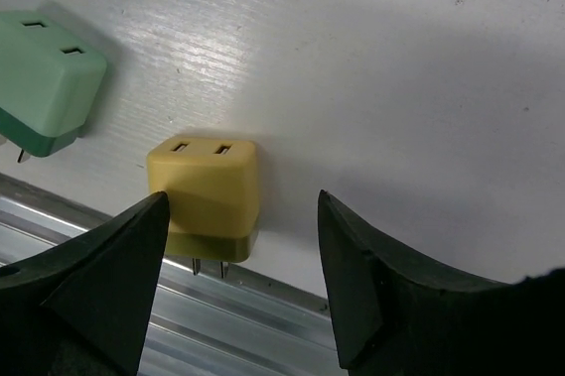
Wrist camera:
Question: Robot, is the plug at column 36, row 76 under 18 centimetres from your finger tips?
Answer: Yes

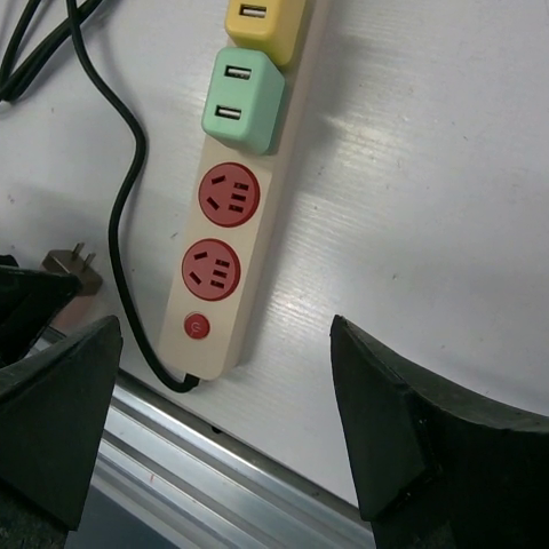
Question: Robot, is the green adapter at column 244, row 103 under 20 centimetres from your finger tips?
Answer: Yes

